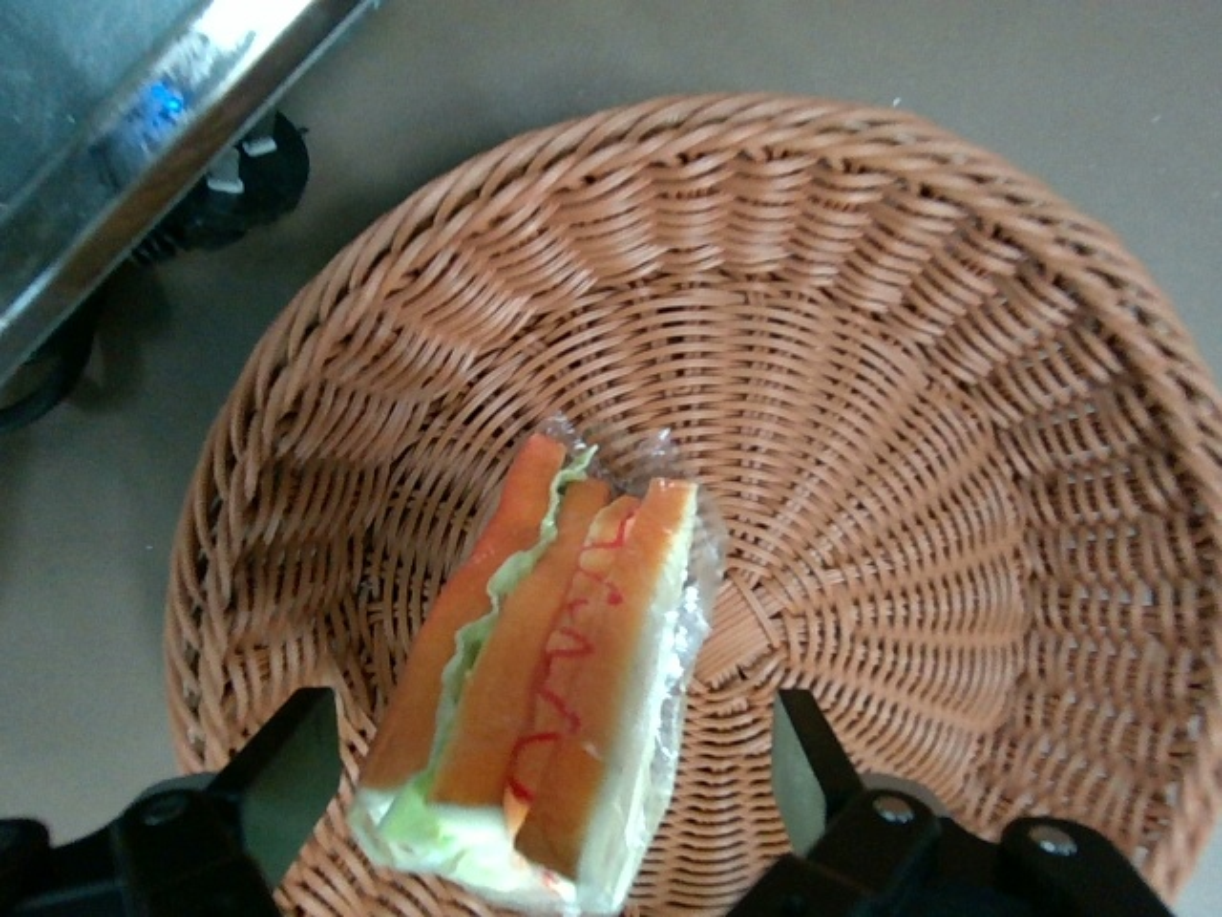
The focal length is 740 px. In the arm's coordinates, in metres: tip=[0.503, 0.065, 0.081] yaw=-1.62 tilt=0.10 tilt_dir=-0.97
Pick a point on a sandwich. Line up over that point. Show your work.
Sandwich: at (545, 679)
Going straight down, the gripper lands at: (561, 705)
Error right in the picture ≈ -0.004 m
Error up in the picture ≈ 0.015 m
Picture right, in the arm's axes = (cos(yaw), sin(yaw)) = (cos(-1.62), sin(-1.62)) = (-0.049, -0.999)
Picture up, in the arm's axes = (-sin(yaw), cos(yaw)) = (0.999, -0.049)
Move = error right * picture right + error up * picture up = -0.004 * (-0.049, -0.999) + 0.015 * (0.999, -0.049) = (0.015, 0.003) m
Goal = tip + move = (0.503, 0.065) + (0.015, 0.003) = (0.518, 0.068) m
Distance to move = sqrt(0.015^2 + 0.003^2) = 0.015 m
Lined up already (within 0.02 m)? 0.015 < 0.02, so yes
